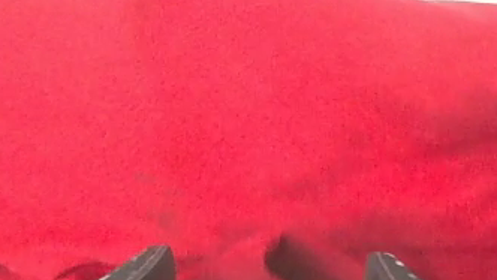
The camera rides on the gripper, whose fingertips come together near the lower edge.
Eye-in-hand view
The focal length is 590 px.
1. To grab the red cloth near (x=29, y=120), do I steer left or right?
Left
2. What is the projected distance from the fingertips to the red cloth near (x=29, y=120) along the approach direction?
6.5 centimeters
